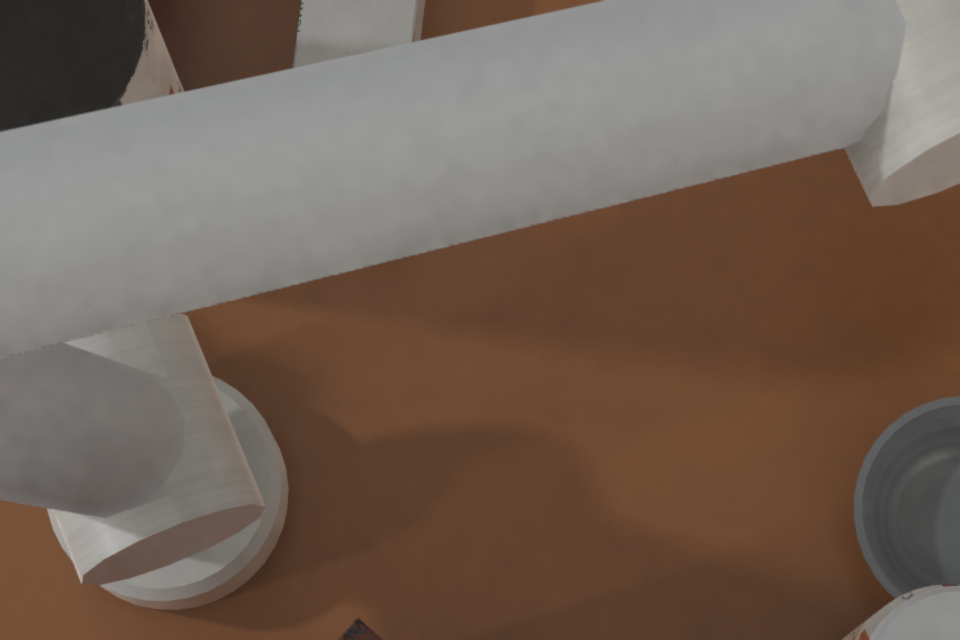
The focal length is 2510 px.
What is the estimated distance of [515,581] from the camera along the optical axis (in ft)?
3.021

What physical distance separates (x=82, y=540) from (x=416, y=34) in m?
0.248

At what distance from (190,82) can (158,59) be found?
13.0cm

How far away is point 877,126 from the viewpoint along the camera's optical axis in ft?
2.063

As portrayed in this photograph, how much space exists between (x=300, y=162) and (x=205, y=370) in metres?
0.275

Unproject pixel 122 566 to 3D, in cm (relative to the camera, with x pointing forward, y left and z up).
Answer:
(82.1, 11.7, -8.1)

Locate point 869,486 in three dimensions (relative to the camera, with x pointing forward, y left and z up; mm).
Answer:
(906, -140, -60)

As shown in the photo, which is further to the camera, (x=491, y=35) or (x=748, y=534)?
(x=748, y=534)

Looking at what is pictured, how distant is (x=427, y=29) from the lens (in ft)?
3.179

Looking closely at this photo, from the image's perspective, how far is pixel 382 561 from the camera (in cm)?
92.3

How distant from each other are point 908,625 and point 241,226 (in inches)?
11.88

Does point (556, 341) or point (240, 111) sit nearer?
point (240, 111)

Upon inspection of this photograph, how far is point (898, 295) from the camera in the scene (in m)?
0.943

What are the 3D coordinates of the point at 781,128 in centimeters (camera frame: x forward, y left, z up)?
(61.6, -7.4, 4.7)

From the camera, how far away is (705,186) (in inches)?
37.55

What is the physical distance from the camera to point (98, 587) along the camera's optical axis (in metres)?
0.922

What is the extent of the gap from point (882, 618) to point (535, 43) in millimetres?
275

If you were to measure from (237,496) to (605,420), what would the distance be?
178mm

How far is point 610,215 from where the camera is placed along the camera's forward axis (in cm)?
95.2

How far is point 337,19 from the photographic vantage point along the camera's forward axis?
930 mm

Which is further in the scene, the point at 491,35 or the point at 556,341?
the point at 556,341
